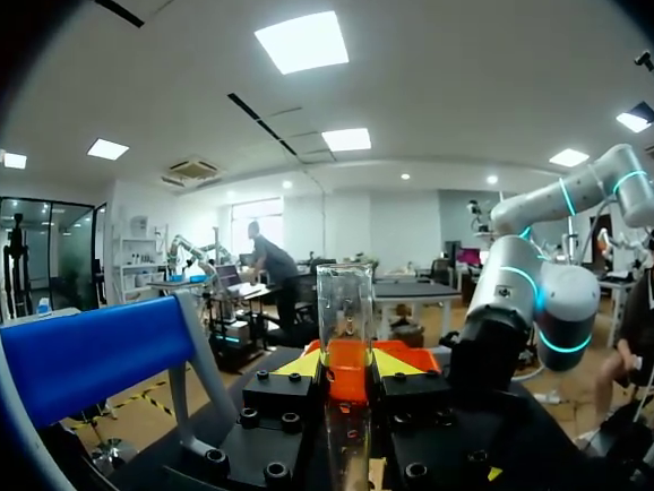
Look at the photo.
In this photo, does point (453, 130) lie less than 1.1 metres from the point the shot was taken from? -> no
Check whether the distance from the camera to point (267, 151) is below 2 metres. -> no
Quick one: how much further out is point (171, 239) than point (437, 317)? Give it in m. -> 0.97 metres
Does point (263, 216) fall at a range of less than 7.6 metres from the camera? -> yes
Could you estimate how far point (294, 218) is from the camera? Give it in m. -> 5.43 metres
Camera distance of point (471, 120)? Give it in m. -> 2.24 metres
